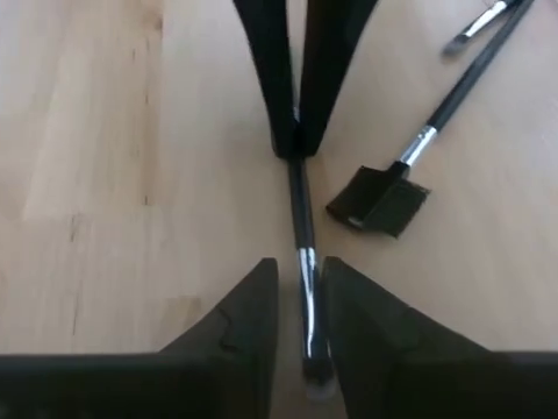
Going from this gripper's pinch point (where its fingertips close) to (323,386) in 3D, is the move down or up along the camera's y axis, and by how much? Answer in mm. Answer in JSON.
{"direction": "down", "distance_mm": 24}

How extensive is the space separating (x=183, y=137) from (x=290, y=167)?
0.045m

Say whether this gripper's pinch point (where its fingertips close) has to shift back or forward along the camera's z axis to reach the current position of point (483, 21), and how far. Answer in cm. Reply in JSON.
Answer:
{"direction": "forward", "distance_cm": 4.7}

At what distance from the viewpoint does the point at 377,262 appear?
10.5 centimetres

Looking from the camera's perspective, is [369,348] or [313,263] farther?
[313,263]

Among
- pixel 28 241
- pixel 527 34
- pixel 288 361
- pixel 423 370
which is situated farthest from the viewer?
pixel 527 34

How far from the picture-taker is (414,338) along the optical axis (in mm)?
64

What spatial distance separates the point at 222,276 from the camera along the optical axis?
106mm

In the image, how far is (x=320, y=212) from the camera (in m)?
0.112

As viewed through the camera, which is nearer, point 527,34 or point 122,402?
point 122,402

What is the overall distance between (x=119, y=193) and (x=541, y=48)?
0.169 m

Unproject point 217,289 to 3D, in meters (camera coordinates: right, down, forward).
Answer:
(-0.017, 0.022, 0.105)

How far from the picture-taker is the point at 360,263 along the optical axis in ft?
0.343

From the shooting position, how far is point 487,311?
3.81 inches

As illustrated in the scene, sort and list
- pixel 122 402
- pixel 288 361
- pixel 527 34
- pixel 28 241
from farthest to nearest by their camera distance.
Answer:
pixel 527 34, pixel 28 241, pixel 288 361, pixel 122 402

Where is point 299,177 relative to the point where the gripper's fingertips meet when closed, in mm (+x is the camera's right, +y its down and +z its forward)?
(-1, -29, 4)

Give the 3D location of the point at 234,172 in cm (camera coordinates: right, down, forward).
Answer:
(-1.4, -1.2, 11.8)

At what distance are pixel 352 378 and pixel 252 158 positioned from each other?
0.230 feet

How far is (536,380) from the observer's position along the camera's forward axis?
36mm

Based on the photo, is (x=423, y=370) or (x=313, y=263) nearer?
(x=423, y=370)

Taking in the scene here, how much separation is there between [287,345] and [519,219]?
0.245 ft

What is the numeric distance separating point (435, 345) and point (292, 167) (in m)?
0.068

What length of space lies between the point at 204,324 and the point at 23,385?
0.114 ft

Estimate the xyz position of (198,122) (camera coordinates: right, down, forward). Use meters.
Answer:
(-0.030, -0.032, 0.139)

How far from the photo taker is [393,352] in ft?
0.207

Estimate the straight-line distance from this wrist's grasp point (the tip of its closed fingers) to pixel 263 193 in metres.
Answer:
0.027

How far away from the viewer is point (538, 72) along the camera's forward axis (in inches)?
5.66
